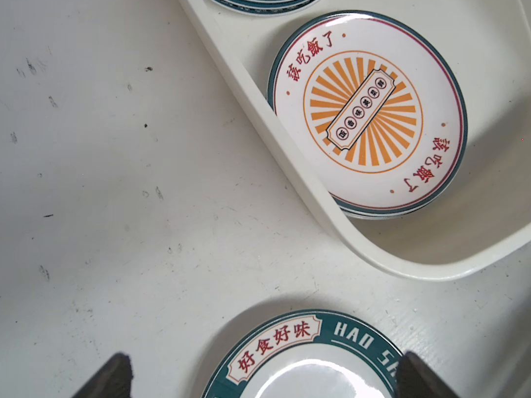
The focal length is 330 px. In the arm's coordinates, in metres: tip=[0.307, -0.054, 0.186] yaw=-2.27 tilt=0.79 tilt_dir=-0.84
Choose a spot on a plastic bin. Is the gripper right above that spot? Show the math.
Plastic bin: pixel (507, 95)
Where the gripper would land: (233, 320)
Gap right in the picture ~ 0.283 m
Gap up in the picture ~ 0.201 m
Picture right, in the arm's axes = (cos(yaw), sin(yaw)) = (cos(-2.27), sin(-2.27)) = (-0.644, -0.765)
Picture up, in the arm's axes = (-sin(yaw), cos(yaw)) = (0.765, -0.644)
Move = gap right * picture right + gap up * picture up = 0.283 * (-0.644, -0.765) + 0.201 * (0.765, -0.644) = (-0.028, -0.346) m
Goal = tip + move = (0.307, -0.054) + (-0.028, -0.346) = (0.279, -0.400) m
Distance to move = sqrt((-0.028)**2 + (-0.346)**2) = 0.347 m
Lined up (within 0.02 m)? 0.347 >= 0.02, so no
